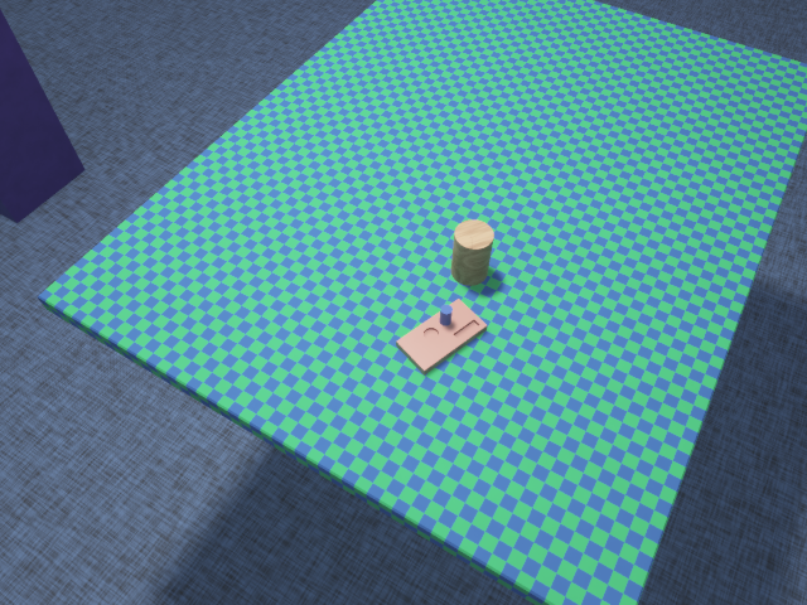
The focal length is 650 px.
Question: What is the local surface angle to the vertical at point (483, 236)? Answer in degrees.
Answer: 90

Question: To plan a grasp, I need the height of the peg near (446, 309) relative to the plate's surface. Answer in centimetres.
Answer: 2

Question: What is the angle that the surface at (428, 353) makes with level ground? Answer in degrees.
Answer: 0

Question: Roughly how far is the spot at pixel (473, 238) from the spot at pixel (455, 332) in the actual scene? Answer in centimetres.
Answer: 11

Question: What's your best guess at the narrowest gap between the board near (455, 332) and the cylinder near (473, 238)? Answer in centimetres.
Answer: 3

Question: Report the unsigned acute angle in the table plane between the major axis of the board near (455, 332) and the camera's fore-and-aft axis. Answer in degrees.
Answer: 51

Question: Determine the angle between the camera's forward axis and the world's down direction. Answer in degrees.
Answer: 36

